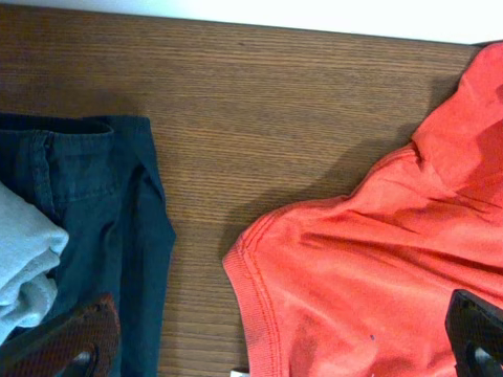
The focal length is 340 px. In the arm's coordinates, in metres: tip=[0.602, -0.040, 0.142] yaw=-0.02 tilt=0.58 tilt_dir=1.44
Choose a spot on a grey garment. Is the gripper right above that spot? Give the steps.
Grey garment: pixel (7, 242)
Where the gripper would land: (269, 262)
Gap right in the picture ≈ -0.123 m
Gap up in the picture ≈ 0.016 m
Picture right, in the arm's axes = (cos(yaw), sin(yaw)) = (cos(-0.02), sin(-0.02)) = (1.000, -0.020)
Picture up, in the arm's axes = (-sin(yaw), cos(yaw)) = (0.020, 1.000)
Move = gap right × picture right + gap up × picture up = -0.123 × (1.000, -0.020) + 0.016 × (0.020, 1.000) = (-0.123, 0.018) m
Target = tip + move = (0.602, -0.040) + (-0.123, 0.018) = (0.479, -0.022) m
Length of the move = √((-0.123)² + 0.018²) = 0.124 m
Lined up (within 0.02 m)? 0.124 ≥ 0.02, so no
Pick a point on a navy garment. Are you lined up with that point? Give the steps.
Navy garment: pixel (75, 163)
Where the gripper would land: (269, 262)
Gap right in the picture ≈ -0.109 m
Gap up in the picture ≈ 0.058 m
Picture right, in the arm's axes = (cos(yaw), sin(yaw)) = (cos(-0.02), sin(-0.02)) = (1.000, -0.020)
Picture up, in the arm's axes = (-sin(yaw), cos(yaw)) = (0.020, 1.000)
Move = gap right × picture right + gap up × picture up = -0.109 × (1.000, -0.020) + 0.058 × (0.020, 1.000) = (-0.108, 0.060) m
Target = tip + move = (0.602, -0.040) + (-0.108, 0.060) = (0.494, 0.020) m
Length of the move = √((-0.108)² + 0.060²) = 0.124 m
Lined up (within 0.02 m)? 0.124 ≥ 0.02, so no
